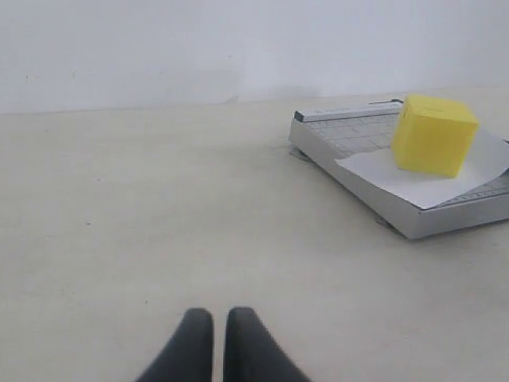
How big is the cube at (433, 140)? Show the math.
Real size ≈ 8.0 cm
Edge pixels: (427, 172), (442, 99)
Apparent size = √((442 − 427)² + (172 − 99)²) = 75 px
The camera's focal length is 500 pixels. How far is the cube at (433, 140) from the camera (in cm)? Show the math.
Depth = focal length × real size / apparent size = 500 × 8.0 / 75 = 53.3 cm
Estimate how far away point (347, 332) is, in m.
0.38
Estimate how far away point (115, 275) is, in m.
0.40
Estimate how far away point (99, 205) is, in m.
0.48
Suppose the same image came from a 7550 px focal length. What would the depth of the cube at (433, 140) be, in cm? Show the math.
Depth = focal length × real size / apparent size = 7550 × 8.0 / 75 = 805.3 cm
